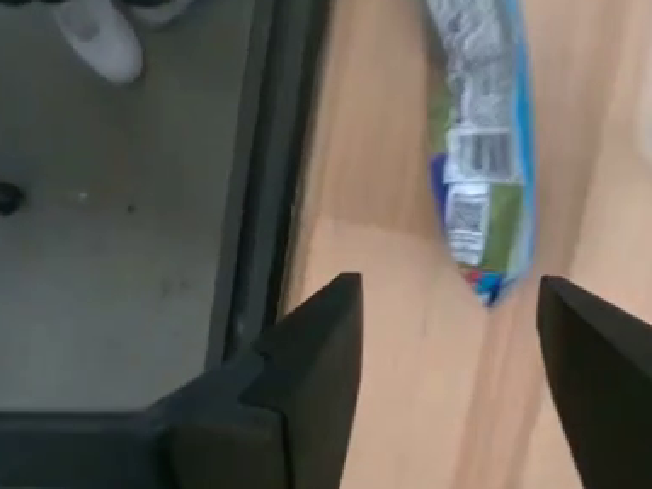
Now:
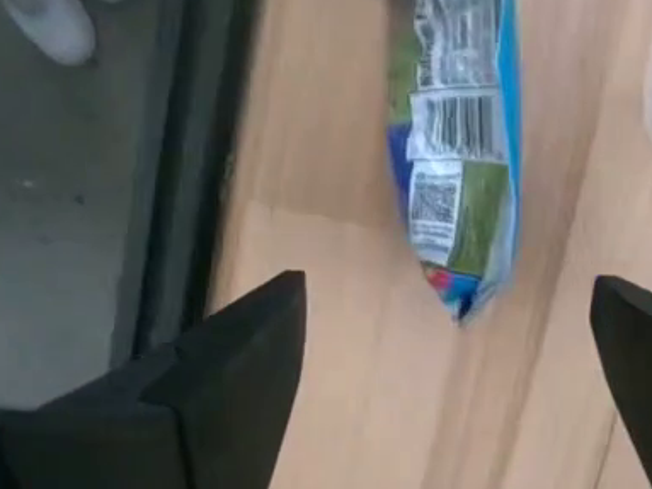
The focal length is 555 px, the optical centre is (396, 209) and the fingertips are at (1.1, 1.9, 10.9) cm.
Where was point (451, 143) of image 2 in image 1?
[479, 169]
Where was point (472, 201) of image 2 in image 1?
[496, 215]
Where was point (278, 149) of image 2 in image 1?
[340, 174]
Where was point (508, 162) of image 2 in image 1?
[524, 184]
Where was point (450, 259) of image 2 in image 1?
[480, 260]
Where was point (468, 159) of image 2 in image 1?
[493, 181]
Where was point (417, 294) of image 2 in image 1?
[454, 289]
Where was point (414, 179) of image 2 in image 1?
[450, 198]
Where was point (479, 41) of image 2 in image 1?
[500, 88]
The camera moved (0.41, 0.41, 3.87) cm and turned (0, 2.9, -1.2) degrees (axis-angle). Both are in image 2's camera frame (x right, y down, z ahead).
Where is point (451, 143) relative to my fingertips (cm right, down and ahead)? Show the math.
In image 1: (479, 169)
Lens distortion: small
Without the rotation = (479, 169) rotated by (0, -2.9, 1.2) degrees = (451, 171)
Disparity in y = 171 - 143 = 28 px
Pixels from centre = 171 - 209 = -38 px
Depth = (focal length * move down - pixels from centre * move ahead) / disparity = (555 * 0.41 - (-38) * 3.87) / 28 = (227.55 - (-147.06)) / 28 = 374.61 / 28 = 13.4 cm
Right of the camera = (x - centre x) * depth / focal length = (451 - 396) * 13.4 / 555 = 1.3 cm
Down from the camera = (y - centre y) * depth / focal length = (143 - 209) * 13.4 / 555 = -1.6 cm
Offset = (right, down, depth) - fingertips = (1.3, -1.6, 13.4) - (1.1, 1.9, 10.9) = (0.2, -3.5, 2.5) cm
Would closing now pinch that exact spot? no
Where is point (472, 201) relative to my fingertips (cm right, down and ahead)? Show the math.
In image 1: (496, 215)
Lens distortion: small, but there's too little parallax to triangulate reliably
Depth by eye: about 13.7 cm
Right of the camera = (x - centre x) * depth / focal length = (472 - 396) * 13.7 / 555 = 1.9 cm
Down from the camera = (y - centre y) * depth / focal length = (201 - 209) * 13.7 / 555 = -0.2 cm
Offset = (right, down, depth) - fingertips = (1.9, -0.2, 13.7) - (1.1, 1.9, 10.9) = (0.8, -2.1, 2.8) cm
Would closing now pinch that exact spot? no
